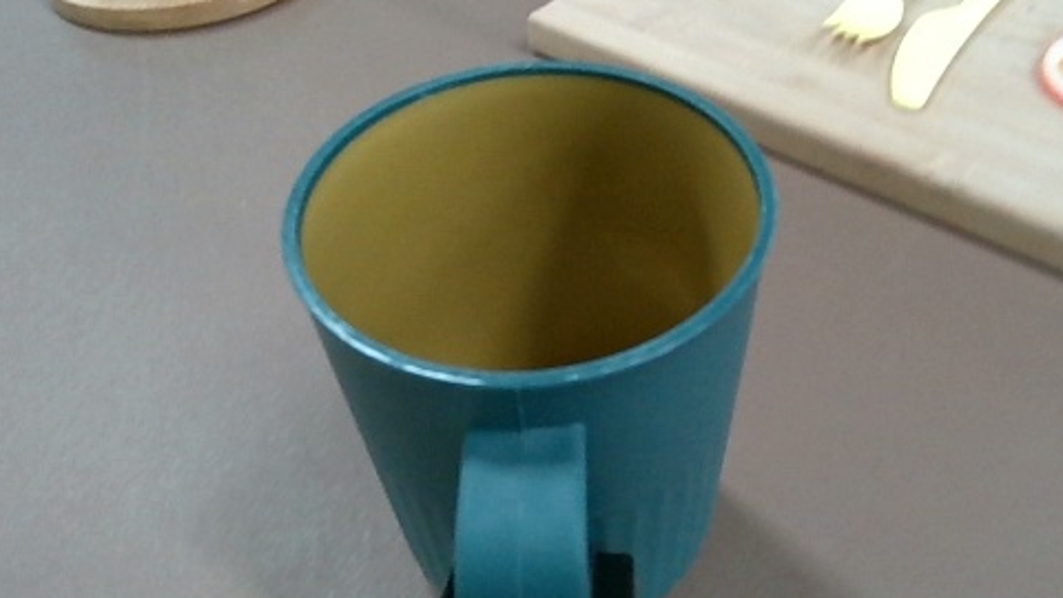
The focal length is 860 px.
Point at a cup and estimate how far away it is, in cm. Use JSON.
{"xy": [528, 246], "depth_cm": 19.5}
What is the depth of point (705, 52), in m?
0.35
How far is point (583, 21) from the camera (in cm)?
36.8
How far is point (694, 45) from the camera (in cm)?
35.5
